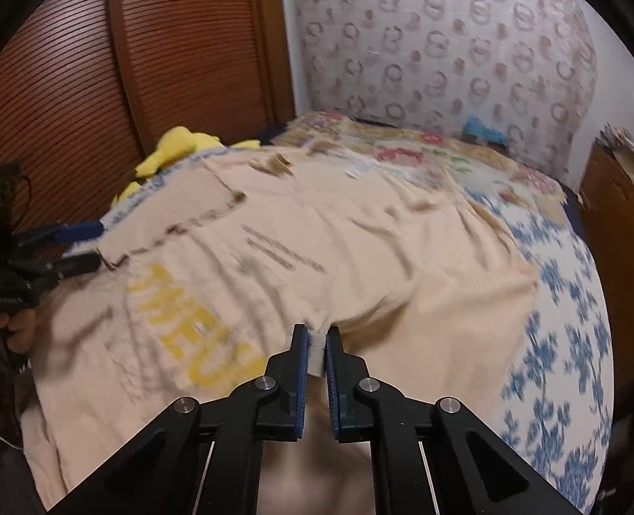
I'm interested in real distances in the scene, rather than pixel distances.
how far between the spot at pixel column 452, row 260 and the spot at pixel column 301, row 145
about 1007 mm

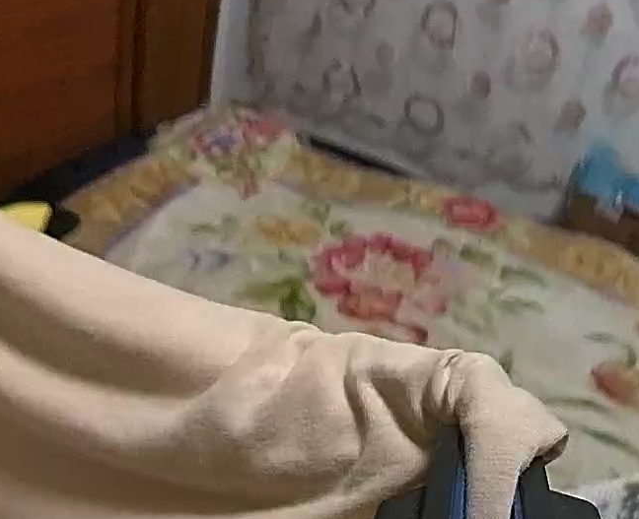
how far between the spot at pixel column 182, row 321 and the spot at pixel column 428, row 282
about 935 mm

